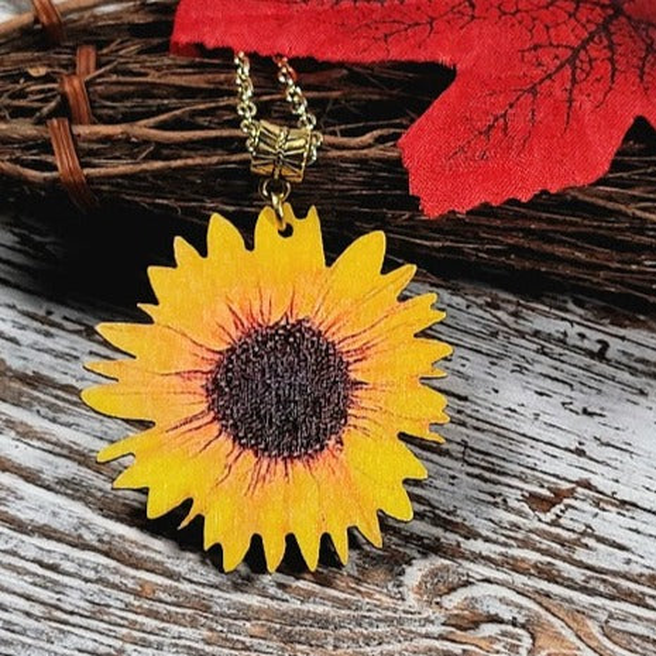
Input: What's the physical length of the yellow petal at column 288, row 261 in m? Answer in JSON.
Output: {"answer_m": 0.014}
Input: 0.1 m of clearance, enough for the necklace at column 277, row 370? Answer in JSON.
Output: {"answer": true}
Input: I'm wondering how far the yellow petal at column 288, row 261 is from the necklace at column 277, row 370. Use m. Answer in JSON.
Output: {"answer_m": 0.013}
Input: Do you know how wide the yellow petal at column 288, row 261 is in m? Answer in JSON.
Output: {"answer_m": 0.008}
